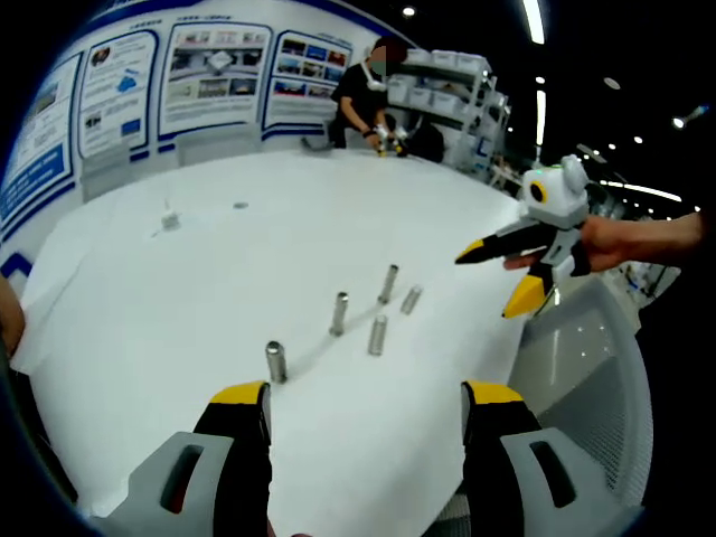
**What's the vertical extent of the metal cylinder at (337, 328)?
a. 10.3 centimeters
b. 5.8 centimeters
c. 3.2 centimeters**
b

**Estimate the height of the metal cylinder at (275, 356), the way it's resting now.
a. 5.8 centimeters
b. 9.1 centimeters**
a

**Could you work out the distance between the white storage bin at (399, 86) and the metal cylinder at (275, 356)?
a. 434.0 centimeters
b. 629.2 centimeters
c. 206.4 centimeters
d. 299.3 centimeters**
d

